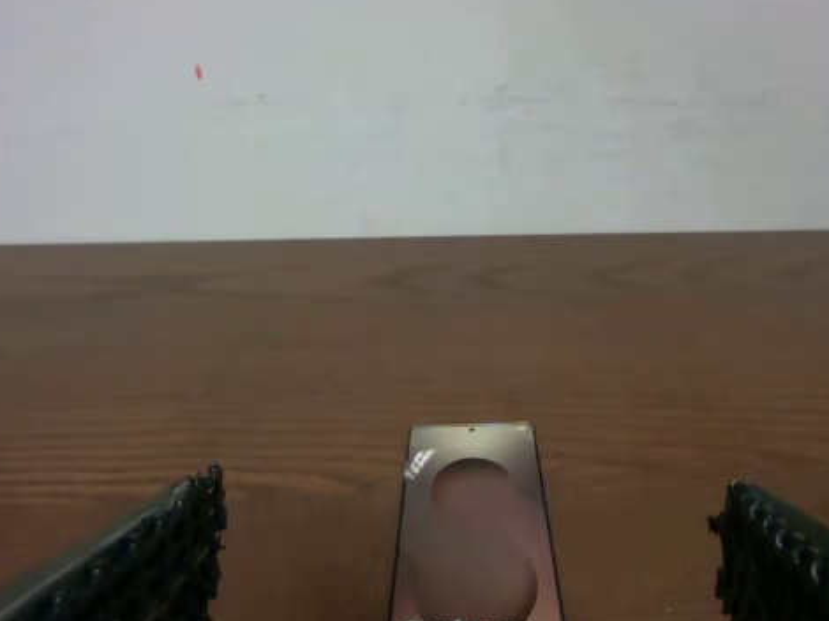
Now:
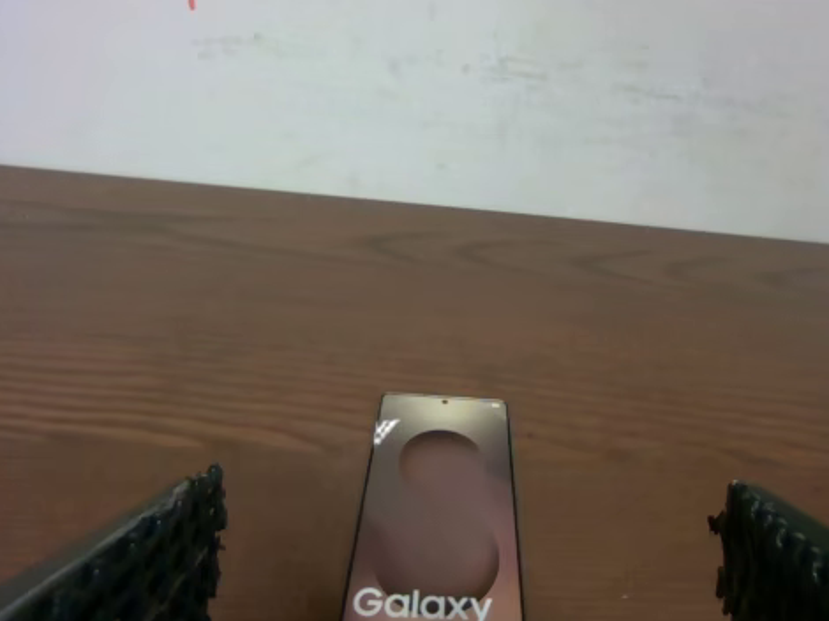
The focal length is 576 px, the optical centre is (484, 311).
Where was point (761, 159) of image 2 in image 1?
[765, 154]
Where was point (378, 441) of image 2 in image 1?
[410, 475]
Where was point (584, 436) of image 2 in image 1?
[613, 450]
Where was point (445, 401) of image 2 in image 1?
[472, 429]
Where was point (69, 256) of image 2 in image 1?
[103, 324]
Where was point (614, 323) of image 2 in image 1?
[634, 334]
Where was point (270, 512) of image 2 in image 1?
[311, 554]
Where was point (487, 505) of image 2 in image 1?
[521, 528]
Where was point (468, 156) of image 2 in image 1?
[473, 185]
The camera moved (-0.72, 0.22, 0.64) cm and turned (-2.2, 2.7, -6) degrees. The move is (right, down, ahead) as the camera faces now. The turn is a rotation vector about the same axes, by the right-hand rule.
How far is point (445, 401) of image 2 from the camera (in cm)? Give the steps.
In image 1: (472, 429)
Lens distortion: small
Without the rotation = (472, 429) rotated by (2.2, -2.7, 6) degrees = (434, 403)
Shift in x = 434 - 445 = -11 px
Pixels from centre = 434 - 484 = -50 px
Depth = (focal length * move right - pixels from centre * move ahead) / shift = (576 * (-0.72) - (-50) * 0.64) / (-11) = (-414.72 - (-32)) / (-11) = -382.72 / (-11) = 34.8 cm
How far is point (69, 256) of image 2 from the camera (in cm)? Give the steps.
In image 1: (103, 324)
Lens distortion: small
Without the rotation = (103, 324) rotated by (2.2, -2.7, 6) degrees = (64, 259)
Shift in x = 64 - 69 = -5 px, too small to triangulate
Estimated depth: about 43.6 cm
